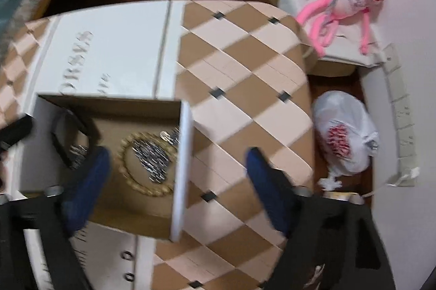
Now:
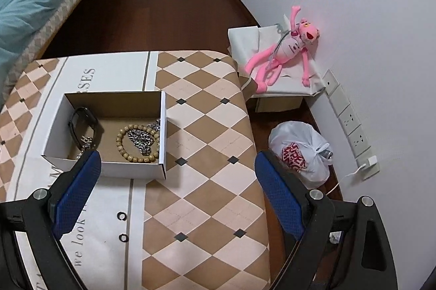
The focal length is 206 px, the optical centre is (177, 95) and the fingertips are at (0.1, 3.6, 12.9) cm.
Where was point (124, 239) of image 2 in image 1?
[130, 278]
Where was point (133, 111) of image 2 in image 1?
[142, 112]
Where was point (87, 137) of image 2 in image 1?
[78, 147]
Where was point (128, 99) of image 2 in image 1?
[132, 103]
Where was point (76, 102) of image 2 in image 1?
[59, 102]
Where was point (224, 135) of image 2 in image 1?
[276, 156]
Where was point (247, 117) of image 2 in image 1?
[311, 128]
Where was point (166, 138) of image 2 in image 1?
[189, 157]
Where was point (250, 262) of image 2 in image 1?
out of view
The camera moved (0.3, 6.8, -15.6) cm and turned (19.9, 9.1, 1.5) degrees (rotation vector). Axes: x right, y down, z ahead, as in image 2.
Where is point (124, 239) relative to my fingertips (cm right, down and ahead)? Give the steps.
Same point in image 1: (130, 278)
Lens distortion: too large to triangulate
Depth by eye ≈ 23.1 cm
Right of the camera ≈ -7.5 cm
Down from the camera ≈ 20.5 cm
From the fingertips = (right, down, depth) - fingertips = (-7.5, 20.5, 23.1) - (0.1, 3.6, 12.9) = (-7.6, 16.9, 10.2) cm
Between the fingers? no
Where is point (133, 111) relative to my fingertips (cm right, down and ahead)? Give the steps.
Same point in image 1: (142, 112)
Lens distortion: small
Without the rotation = (142, 112) rotated by (-19.9, -9.1, -1.5) degrees = (103, 194)
Disparity in y = 194 - 111 = 83 px
Pixels from centre = 194 - 95 = 99 px
Depth = (focal length × move down - pixels from centre × move ahead) / disparity = (206 × 6.8 - 99 × (-15.6)) / 83 = (1400.8 - (-1544.4)) / 83 = 2945.2 / 83 = 35.5 cm
Right of the camera ≈ -7.7 cm
Down from the camera ≈ 2.9 cm
From the fingertips = (right, down, depth) - fingertips = (-7.7, 2.9, 35.5) - (0.1, 3.6, 12.9) = (-7.8, -0.7, 22.6) cm
Between the fingers? no
